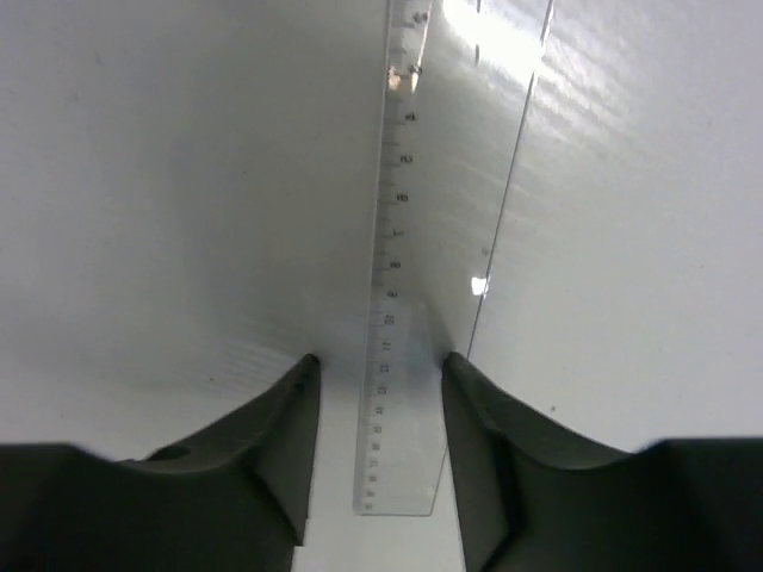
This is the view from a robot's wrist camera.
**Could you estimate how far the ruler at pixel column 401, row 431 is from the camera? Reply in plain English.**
The ruler at pixel column 401, row 431 lies at roughly 6.7in from the camera.

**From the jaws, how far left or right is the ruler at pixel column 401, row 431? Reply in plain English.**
To be in line with the ruler at pixel column 401, row 431, the fingertips should slide 0.3in to the right.

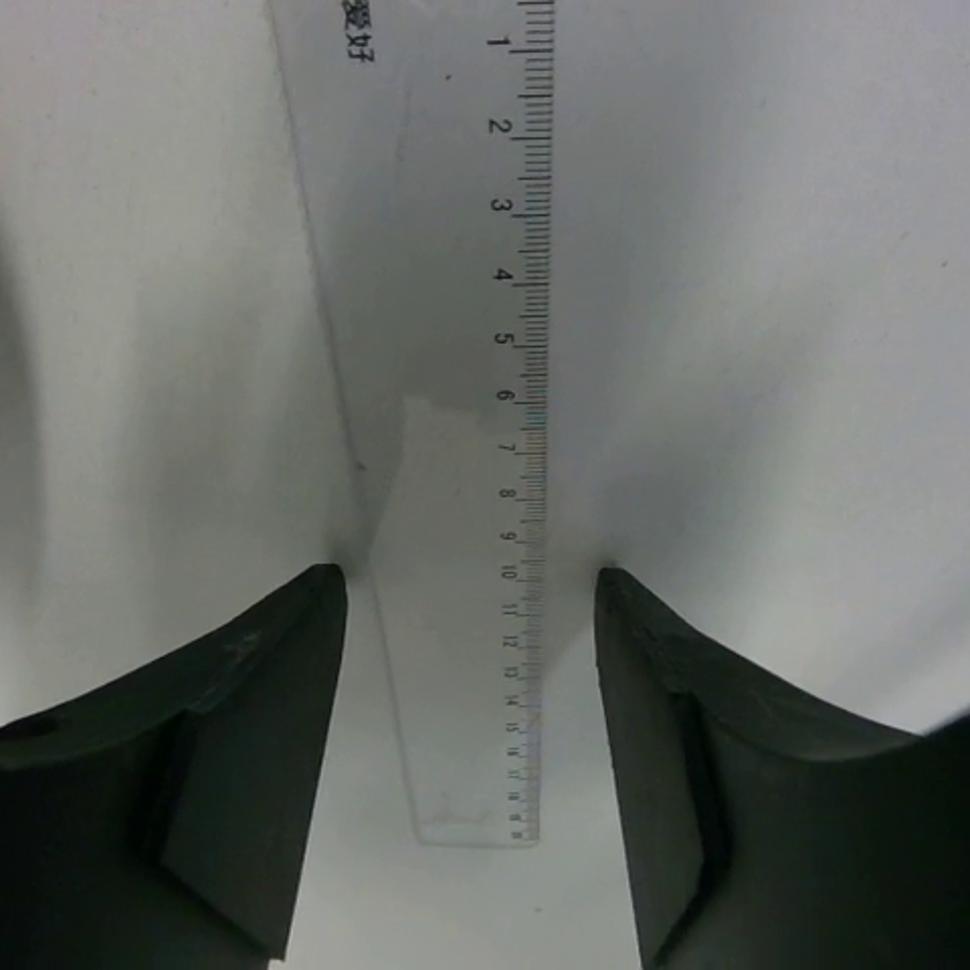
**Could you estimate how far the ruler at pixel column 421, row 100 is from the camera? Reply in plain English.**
The ruler at pixel column 421, row 100 lies at roughly 3.9in from the camera.

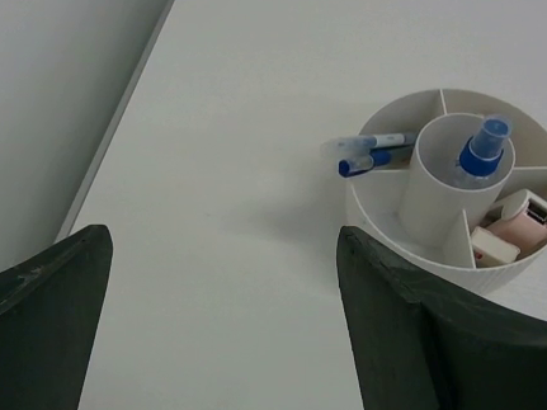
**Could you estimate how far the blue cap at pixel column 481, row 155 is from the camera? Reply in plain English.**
The blue cap at pixel column 481, row 155 lies at roughly 11.8in from the camera.

